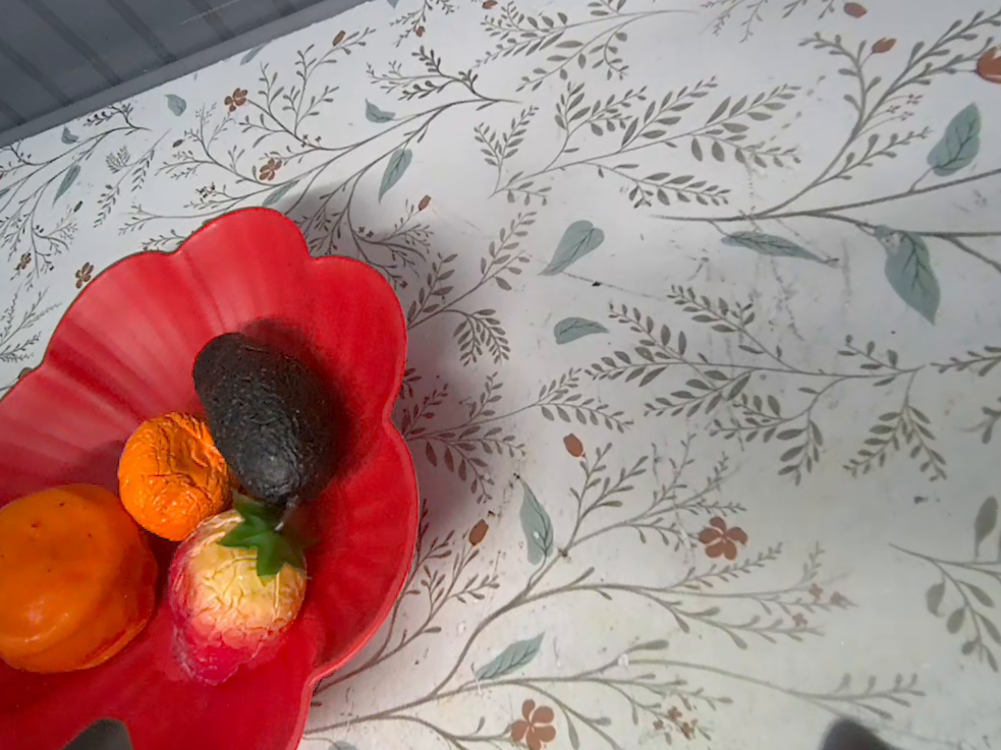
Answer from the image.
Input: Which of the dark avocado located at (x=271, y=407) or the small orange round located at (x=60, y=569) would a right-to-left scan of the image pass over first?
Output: the dark avocado
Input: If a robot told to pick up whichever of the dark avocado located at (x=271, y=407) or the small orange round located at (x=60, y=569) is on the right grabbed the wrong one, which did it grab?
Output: the small orange round
